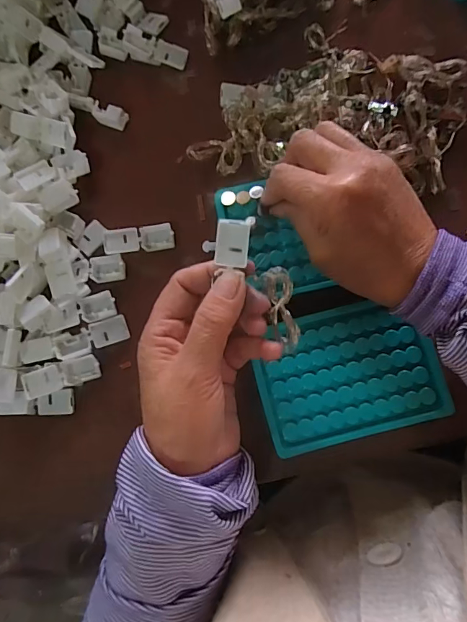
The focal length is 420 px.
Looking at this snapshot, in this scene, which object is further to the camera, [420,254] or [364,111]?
[364,111]

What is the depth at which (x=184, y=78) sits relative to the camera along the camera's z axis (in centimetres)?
37.6

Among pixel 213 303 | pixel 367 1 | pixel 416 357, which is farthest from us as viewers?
pixel 367 1

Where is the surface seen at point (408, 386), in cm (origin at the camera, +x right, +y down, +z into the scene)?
(13.0, 5.7, 31.2)

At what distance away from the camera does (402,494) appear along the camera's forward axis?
13.66 inches

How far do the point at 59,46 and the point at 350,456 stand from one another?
1.535 feet

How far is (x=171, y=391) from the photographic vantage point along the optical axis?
0.237 metres

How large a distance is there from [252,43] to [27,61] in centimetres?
19.7

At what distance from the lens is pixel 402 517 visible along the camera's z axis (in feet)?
1.067

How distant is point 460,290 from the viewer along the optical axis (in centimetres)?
24.3

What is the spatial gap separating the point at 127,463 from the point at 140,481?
12 millimetres

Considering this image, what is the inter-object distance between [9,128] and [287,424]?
1.092 ft

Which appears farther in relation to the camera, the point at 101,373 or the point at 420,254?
the point at 101,373

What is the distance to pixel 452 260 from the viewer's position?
0.253 metres

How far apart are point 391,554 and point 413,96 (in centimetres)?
34.4

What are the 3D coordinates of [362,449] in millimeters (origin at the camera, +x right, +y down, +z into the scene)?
(137, 147, 444)

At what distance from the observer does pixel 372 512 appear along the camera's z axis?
0.339 meters

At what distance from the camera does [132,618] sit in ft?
0.810

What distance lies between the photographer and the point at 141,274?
0.342 meters

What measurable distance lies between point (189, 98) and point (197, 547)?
35.3 centimetres

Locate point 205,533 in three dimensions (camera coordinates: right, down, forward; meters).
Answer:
(-0.015, 0.122, 0.230)

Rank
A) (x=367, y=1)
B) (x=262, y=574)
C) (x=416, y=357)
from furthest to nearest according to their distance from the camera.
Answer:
(x=367, y=1), (x=416, y=357), (x=262, y=574)

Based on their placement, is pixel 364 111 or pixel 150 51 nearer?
pixel 364 111
